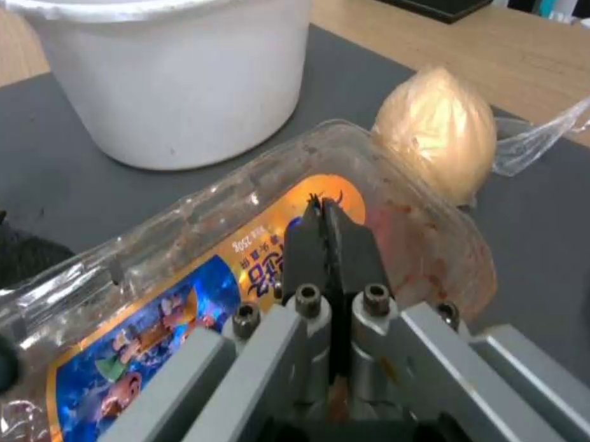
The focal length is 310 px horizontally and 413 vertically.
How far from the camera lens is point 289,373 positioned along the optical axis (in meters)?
0.075

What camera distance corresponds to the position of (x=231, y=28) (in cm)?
18.1

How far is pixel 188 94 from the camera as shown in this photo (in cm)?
19.2

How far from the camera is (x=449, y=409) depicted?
0.065m

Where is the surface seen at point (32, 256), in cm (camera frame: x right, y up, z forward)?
(-12.5, -1.3, 14.6)

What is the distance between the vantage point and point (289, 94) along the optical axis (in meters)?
0.253

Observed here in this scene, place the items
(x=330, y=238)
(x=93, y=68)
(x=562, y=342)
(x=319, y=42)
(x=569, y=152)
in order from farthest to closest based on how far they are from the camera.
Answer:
(x=319, y=42), (x=569, y=152), (x=93, y=68), (x=562, y=342), (x=330, y=238)

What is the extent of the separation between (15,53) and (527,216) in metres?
0.499

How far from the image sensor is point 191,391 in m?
0.065

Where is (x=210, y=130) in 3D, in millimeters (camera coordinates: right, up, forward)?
(-59, 48, 216)

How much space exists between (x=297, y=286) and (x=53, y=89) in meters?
0.317

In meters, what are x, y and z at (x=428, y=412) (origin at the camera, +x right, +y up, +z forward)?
(0.031, -0.034, 0.072)

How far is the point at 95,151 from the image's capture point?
0.779 ft

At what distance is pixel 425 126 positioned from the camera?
177 mm

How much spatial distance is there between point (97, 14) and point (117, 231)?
9.3 centimetres

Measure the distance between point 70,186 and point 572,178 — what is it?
0.356 meters

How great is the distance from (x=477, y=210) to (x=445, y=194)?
0.032 m

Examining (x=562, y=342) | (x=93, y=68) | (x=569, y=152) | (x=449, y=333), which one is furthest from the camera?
(x=569, y=152)

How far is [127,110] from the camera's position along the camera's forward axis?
7.54 inches

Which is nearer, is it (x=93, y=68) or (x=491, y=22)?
(x=93, y=68)

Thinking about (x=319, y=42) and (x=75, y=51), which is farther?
(x=319, y=42)

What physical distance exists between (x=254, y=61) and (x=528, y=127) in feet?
0.684

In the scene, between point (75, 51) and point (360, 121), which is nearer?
point (75, 51)
